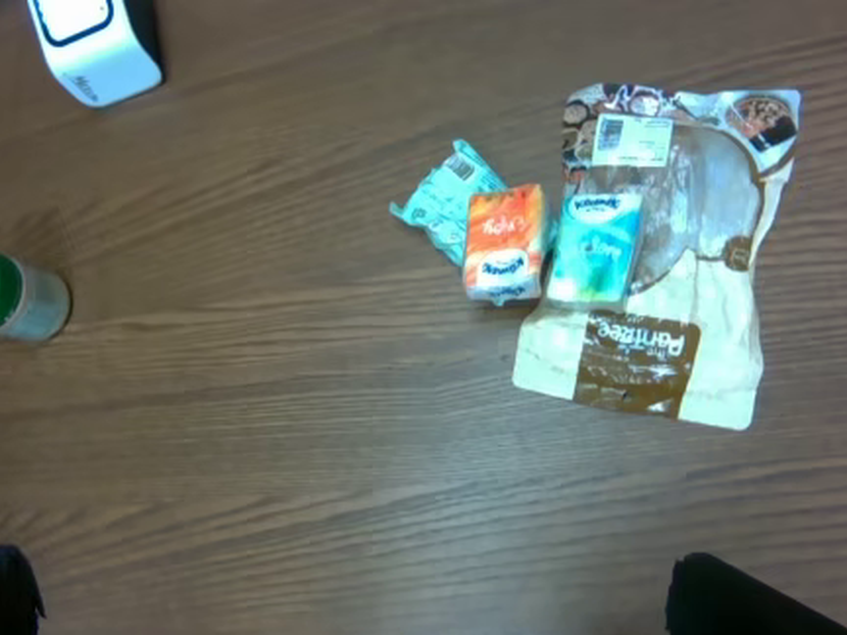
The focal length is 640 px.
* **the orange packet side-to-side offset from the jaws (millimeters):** 86 to the right
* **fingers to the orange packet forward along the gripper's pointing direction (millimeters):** 330
